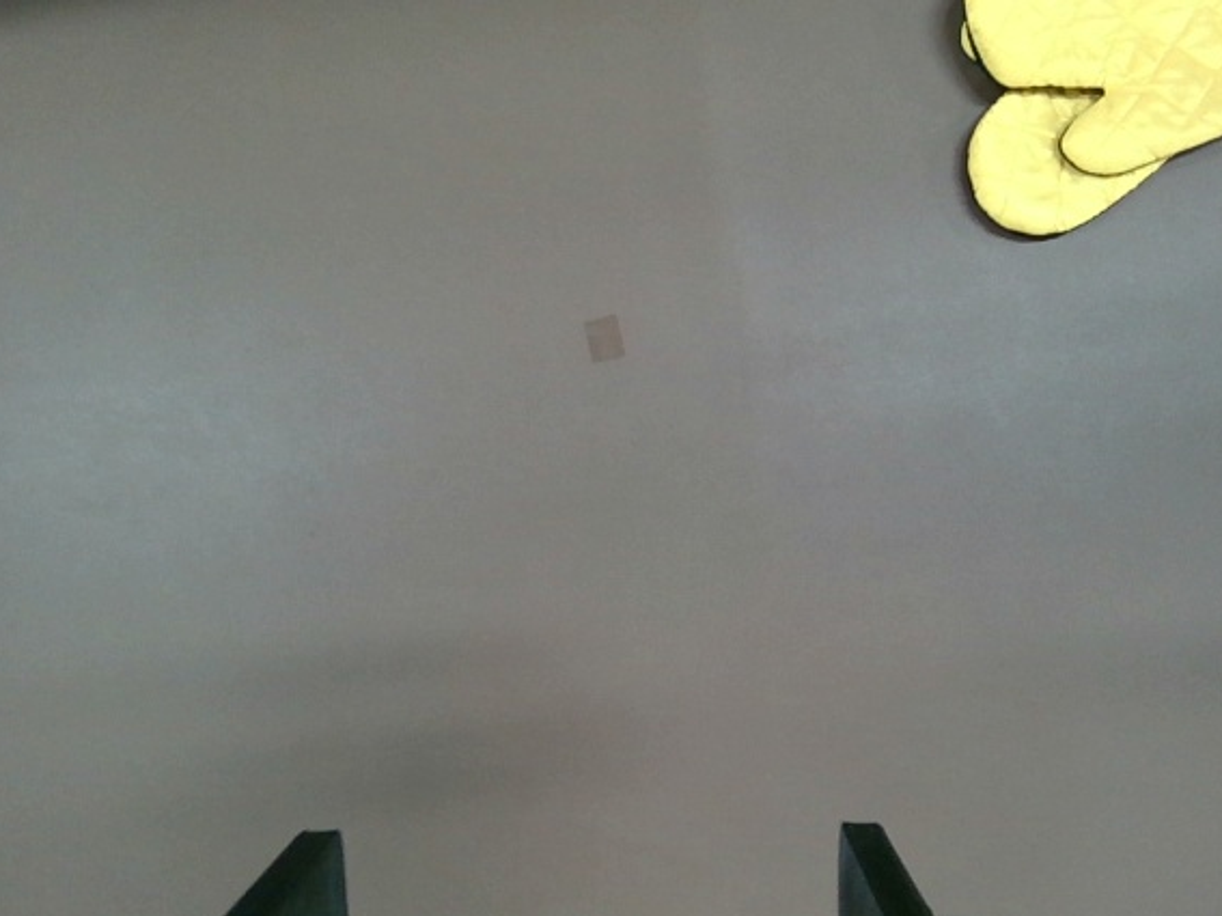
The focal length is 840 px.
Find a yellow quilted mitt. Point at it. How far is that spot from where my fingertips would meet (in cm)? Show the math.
Where the fingertips would meet: at (596, 842), depth ≈ 16.4 cm
Yellow quilted mitt: at (1026, 188), depth ≈ 55.2 cm
Forward = object depth - fingertip depth = 55.2 - 16.4 = 38.8 cm
Right of the fingertips ≈ 26.2 cm
Down from the fingertips ≈ -28.8 cm
Distance = sqrt(forward^2 + right^2 + down^2) = sqrt(38.8^2 + 26.2^2 + (-28.8)^2) = 55.0 cm
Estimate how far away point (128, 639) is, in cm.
61.3
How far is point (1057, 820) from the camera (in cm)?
59.4
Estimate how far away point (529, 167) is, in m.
0.580
